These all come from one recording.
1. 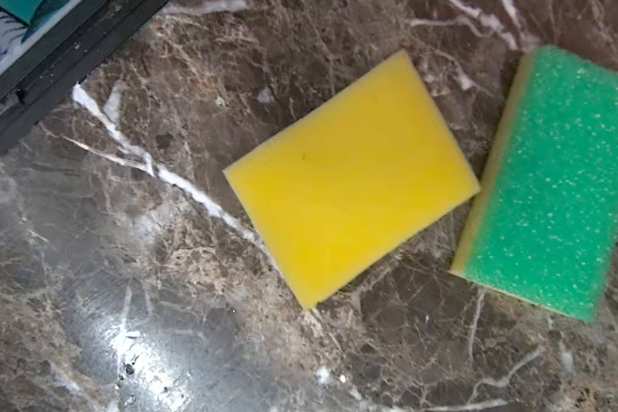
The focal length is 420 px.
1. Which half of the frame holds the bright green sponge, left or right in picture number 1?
right
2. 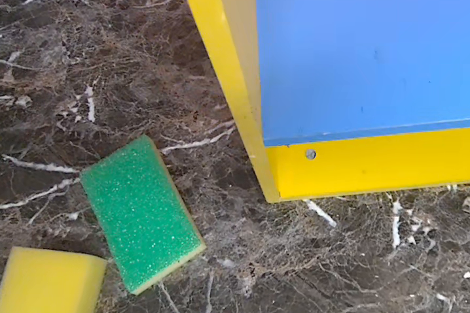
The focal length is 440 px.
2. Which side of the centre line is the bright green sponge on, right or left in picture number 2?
left
